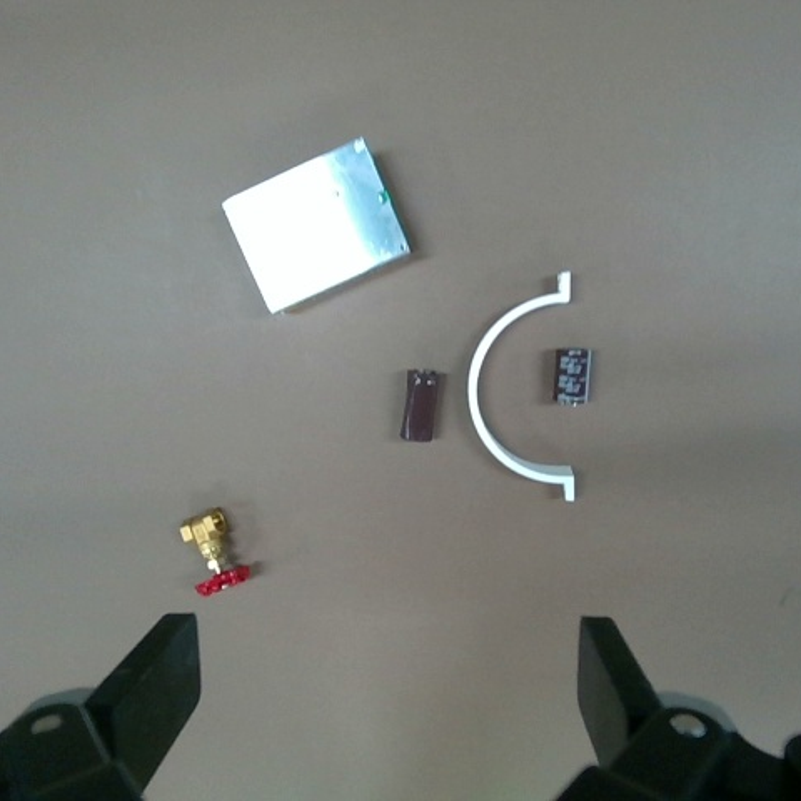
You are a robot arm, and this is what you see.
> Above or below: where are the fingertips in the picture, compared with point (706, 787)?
above
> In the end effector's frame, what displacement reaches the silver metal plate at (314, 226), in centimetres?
left: 8.6 cm, then up: 18.0 cm, then forward: 39.0 cm
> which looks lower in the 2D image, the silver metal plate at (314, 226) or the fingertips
the fingertips
